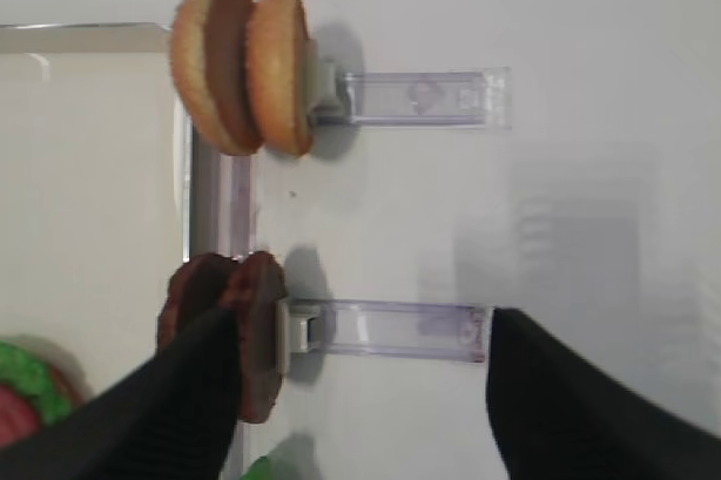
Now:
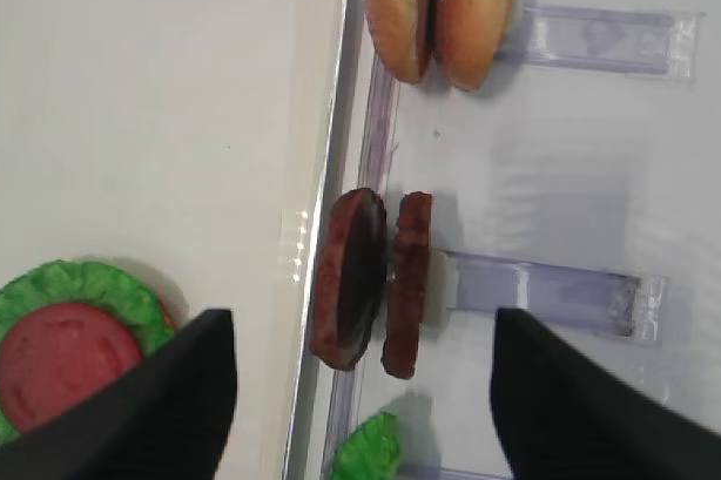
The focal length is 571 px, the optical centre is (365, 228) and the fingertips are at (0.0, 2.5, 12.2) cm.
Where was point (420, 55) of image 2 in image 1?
[237, 134]
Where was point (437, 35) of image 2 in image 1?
[252, 115]
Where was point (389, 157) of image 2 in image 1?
[253, 219]
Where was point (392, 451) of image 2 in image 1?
out of view
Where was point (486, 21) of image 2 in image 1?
[278, 102]
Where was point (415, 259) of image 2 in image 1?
[238, 315]
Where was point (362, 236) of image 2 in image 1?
[206, 297]
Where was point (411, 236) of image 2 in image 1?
[234, 294]
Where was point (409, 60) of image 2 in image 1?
[223, 139]
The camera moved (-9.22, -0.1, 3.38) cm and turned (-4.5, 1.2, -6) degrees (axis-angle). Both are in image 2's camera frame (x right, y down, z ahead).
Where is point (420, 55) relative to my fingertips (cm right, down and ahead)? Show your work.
Match in image 1: (237, 134)
Lens distortion: small
Corrected for the turn = (237, 134) rotated by (4.5, -1.2, 6) degrees = (235, 73)
Shift in x = 235 - 420 = -185 px
Pixels from centre = 235 - 365 = -130 px
Depth = (focal length * move right - pixels from centre * move ahead) / shift = (571 * (-9.22) - (-130) * 3.38) / (-185) = (-5264.62 - (-439.4)) / (-185) = -4825.22 / (-185) = 26.1 cm
Right of the camera = (x - centre x) * depth / focal length = (420 - 365) * 26.1 / 571 = 2.5 cm
Down from the camera = (y - centre y) * depth / focal length = (55 - 228) * 26.1 / 571 = -7.9 cm
From the fingertips = (right, down, depth) - fingertips = (2.5, -7.9, 26.1) - (0.0, 2.5, 12.2) = (2.5, -10.4, 13.9) cm
Between the fingers? no
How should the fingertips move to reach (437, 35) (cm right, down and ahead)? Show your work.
Match in image 1: (252, 115)
Lens distortion: small
Corrected for the turn = (252, 115) rotated by (4.5, -1.2, 6) degrees = (252, 55)
Shift in x = 252 - 437 = -185 px
Pixels from centre = 252 - 365 = -113 px
Depth = (focal length * move right - pixels from centre * move ahead) / shift = (571 * (-9.22) - (-113) * 3.38) / (-185) = (-5264.62 - (-381.94)) / (-185) = -4882.68 / (-185) = 26.4 cm
Right of the camera = (x - centre x) * depth / focal length = (437 - 365) * 26.4 / 571 = 3.3 cm
Down from the camera = (y - centre y) * depth / focal length = (35 - 228) * 26.4 / 571 = -8.9 cm
From the fingertips = (right, down, depth) - fingertips = (3.3, -8.9, 26.4) - (0.0, 2.5, 12.2) = (3.3, -11.4, 14.2) cm
Between the fingers? no
